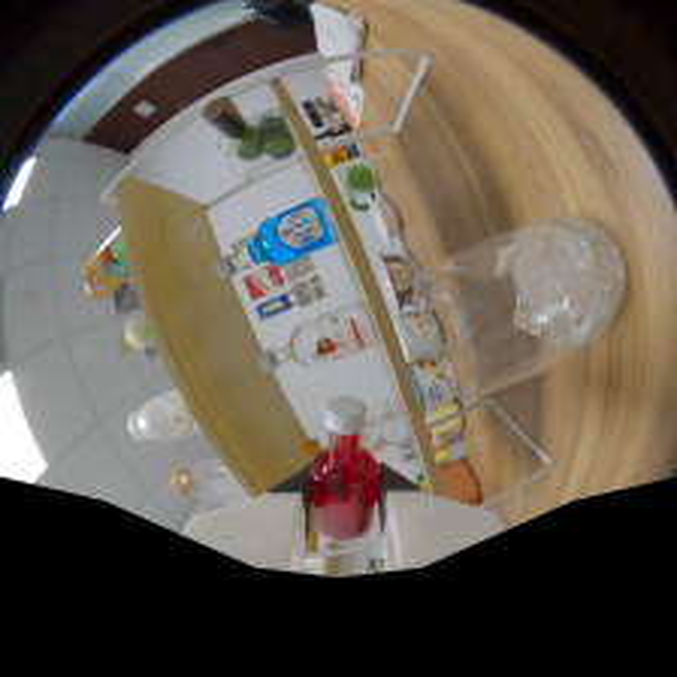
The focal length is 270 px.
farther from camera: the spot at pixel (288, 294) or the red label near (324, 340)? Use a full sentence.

Of the spot at pixel (288, 294) and the red label near (324, 340), the one farther from the camera is the spot at pixel (288, 294).

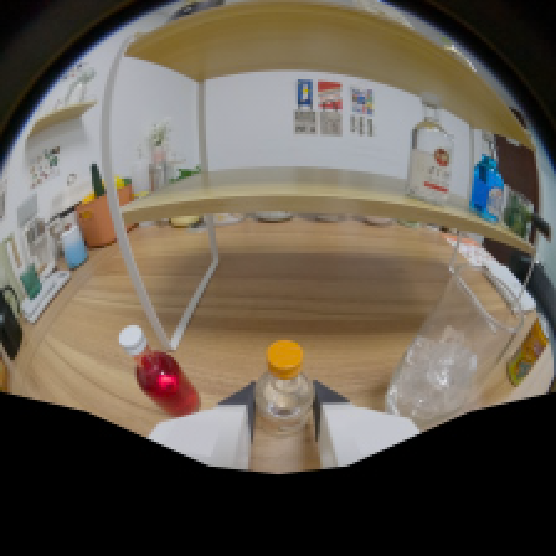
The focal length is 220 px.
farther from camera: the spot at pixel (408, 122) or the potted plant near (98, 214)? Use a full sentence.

Of the spot at pixel (408, 122) and the potted plant near (98, 214), the one farther from the camera is the spot at pixel (408, 122).

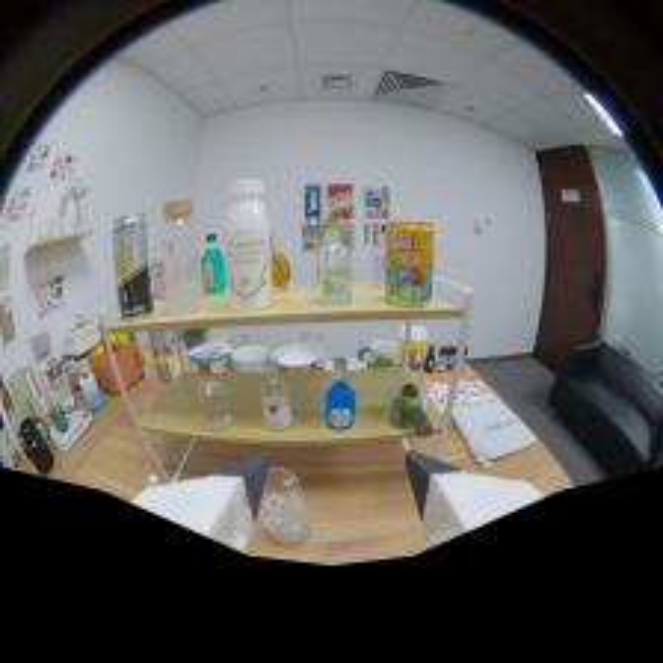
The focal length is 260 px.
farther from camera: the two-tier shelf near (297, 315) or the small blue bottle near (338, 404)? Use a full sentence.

Of the two-tier shelf near (297, 315) and the small blue bottle near (338, 404), the one farther from the camera is the small blue bottle.

